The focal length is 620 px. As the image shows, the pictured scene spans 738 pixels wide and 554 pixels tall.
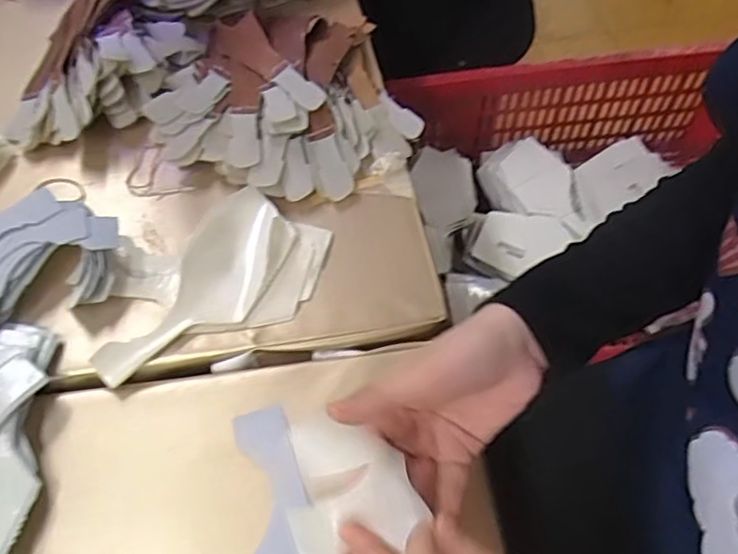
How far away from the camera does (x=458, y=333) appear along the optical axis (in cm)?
35.6

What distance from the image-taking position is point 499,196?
897mm

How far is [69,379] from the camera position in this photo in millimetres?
436

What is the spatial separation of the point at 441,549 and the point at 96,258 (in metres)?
0.311

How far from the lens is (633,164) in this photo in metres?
0.883

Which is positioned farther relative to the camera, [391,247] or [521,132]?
[521,132]

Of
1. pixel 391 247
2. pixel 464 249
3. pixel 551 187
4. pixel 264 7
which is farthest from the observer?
pixel 551 187

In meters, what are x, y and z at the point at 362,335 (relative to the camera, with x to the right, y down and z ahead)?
(-0.006, 0.042, 0.454)

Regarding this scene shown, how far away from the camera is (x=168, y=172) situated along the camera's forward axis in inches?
20.66

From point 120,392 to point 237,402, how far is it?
0.086 metres

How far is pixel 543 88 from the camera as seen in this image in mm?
866

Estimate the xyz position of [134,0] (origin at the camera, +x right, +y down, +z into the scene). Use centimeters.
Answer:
(-24.0, -28.3, 60.6)

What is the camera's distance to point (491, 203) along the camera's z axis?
0.919 metres

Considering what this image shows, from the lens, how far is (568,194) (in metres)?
0.899

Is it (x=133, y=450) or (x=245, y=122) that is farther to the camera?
(x=245, y=122)

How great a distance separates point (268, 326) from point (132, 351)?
0.100m

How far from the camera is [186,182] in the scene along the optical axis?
0.522m

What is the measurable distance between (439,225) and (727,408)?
521mm

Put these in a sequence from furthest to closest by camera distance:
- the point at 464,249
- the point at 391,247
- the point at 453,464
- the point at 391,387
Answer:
the point at 464,249 > the point at 391,247 > the point at 453,464 > the point at 391,387

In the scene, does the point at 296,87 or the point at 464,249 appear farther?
the point at 464,249

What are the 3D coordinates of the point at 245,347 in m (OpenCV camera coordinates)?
(-0.090, 0.051, 0.448)

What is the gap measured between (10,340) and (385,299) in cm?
27.5

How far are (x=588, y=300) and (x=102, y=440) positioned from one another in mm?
330
